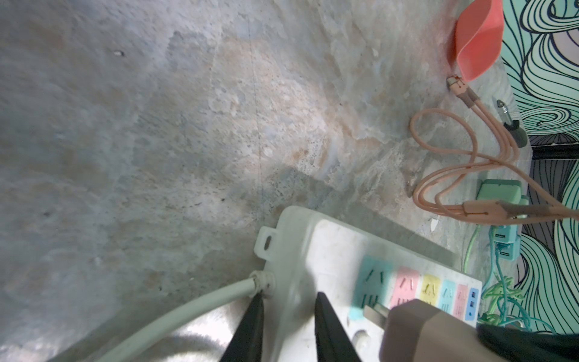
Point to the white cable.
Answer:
[194,307]

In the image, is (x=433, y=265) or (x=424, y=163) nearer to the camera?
(x=433, y=265)

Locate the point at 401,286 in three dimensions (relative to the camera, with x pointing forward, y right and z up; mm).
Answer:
(139, 79, -64)

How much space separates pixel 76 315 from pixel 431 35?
1.056 ft

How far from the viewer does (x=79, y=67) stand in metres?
0.070

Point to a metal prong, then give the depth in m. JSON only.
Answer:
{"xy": [372, 314], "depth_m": 0.114}

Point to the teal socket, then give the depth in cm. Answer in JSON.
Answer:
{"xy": [373, 276], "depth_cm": 11.9}

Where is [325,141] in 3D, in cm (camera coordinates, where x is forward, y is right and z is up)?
(13.5, 2.6, 2.7)

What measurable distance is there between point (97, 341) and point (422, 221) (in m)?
0.263

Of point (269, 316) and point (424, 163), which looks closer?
point (269, 316)

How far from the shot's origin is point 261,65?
106 millimetres

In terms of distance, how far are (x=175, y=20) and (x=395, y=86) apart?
0.560 ft

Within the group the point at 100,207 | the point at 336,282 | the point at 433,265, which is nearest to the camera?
the point at 100,207

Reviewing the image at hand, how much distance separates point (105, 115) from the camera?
0.074 m

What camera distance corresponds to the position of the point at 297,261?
91 mm

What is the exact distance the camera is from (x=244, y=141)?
104 mm

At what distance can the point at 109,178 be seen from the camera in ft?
0.247

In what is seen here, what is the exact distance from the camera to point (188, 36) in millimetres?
87

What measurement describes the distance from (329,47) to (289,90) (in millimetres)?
45

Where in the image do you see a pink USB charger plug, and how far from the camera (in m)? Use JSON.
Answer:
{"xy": [431, 332], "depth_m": 0.082}

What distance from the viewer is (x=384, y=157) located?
173 millimetres
